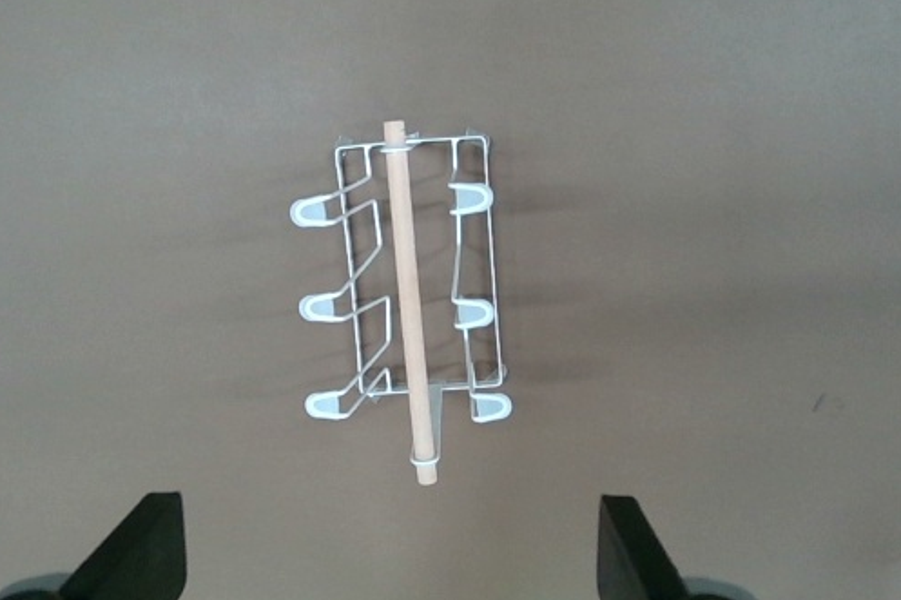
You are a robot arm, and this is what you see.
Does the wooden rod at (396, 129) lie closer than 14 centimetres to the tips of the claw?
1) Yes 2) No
2) No
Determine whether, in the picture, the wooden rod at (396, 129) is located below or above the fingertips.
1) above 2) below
1) above
